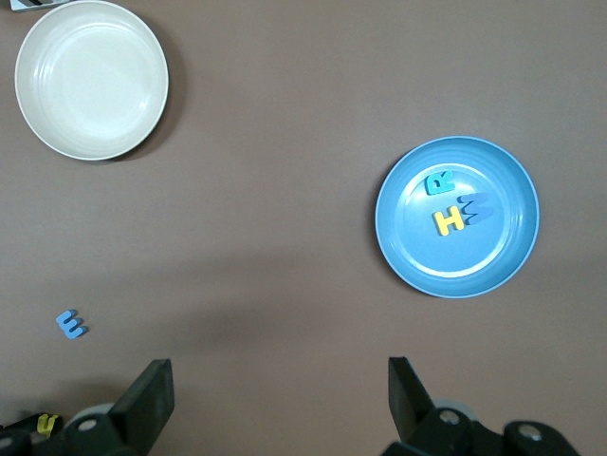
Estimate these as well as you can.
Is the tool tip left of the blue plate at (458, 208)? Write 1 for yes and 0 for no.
1
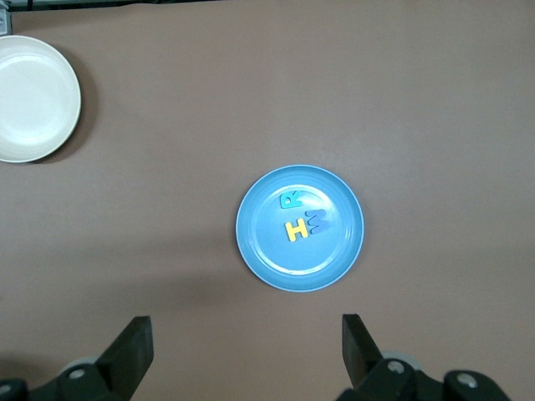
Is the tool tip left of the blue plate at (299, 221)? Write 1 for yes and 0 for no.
1
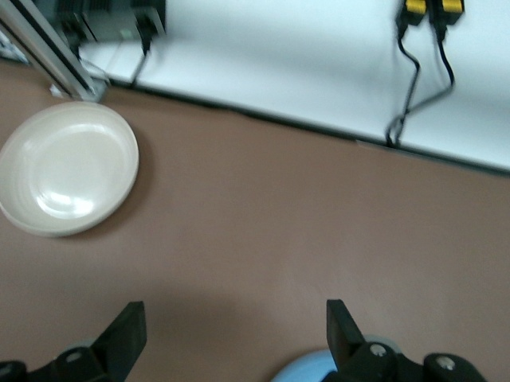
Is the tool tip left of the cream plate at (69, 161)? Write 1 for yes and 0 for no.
0
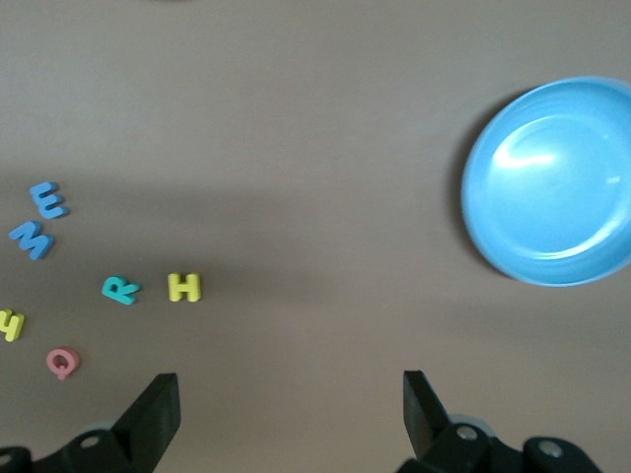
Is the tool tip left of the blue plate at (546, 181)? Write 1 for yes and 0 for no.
1
